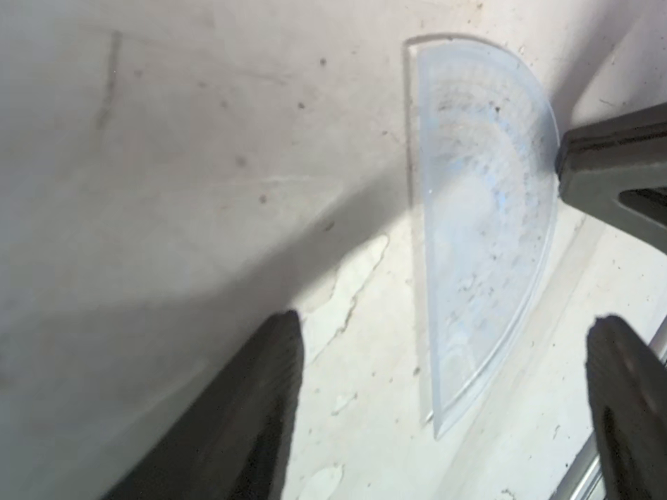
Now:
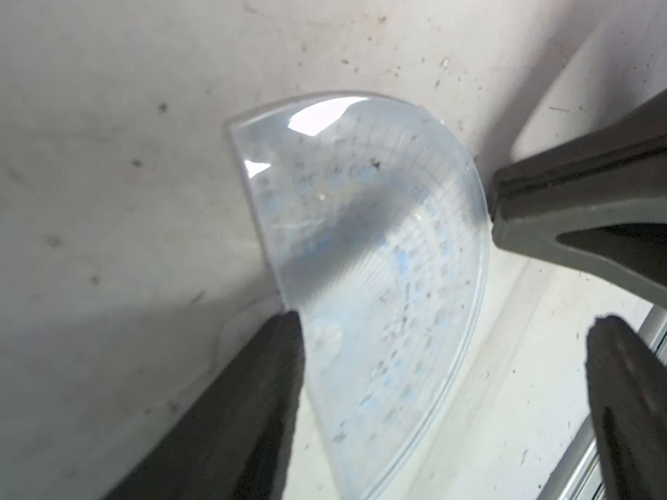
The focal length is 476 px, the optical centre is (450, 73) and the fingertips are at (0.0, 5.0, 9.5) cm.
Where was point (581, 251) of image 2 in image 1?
[640, 215]
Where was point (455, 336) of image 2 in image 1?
[523, 285]
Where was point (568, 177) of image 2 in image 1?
[634, 139]
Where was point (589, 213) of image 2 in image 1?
[652, 171]
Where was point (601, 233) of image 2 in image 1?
[658, 205]
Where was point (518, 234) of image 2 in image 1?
[584, 186]
